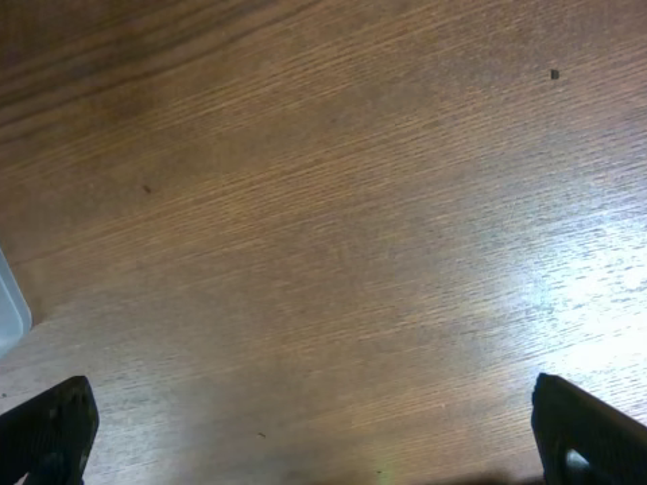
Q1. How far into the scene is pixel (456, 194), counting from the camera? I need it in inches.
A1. Roughly 9.4 in.

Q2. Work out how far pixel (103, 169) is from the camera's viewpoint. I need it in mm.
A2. The camera is 246 mm from pixel (103, 169).

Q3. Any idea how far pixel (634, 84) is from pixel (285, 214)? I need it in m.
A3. 0.188 m or so.

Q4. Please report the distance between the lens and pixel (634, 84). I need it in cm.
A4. Maybe 22.0 cm.

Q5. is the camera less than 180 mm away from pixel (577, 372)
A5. no

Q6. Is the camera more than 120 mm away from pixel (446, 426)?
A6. yes

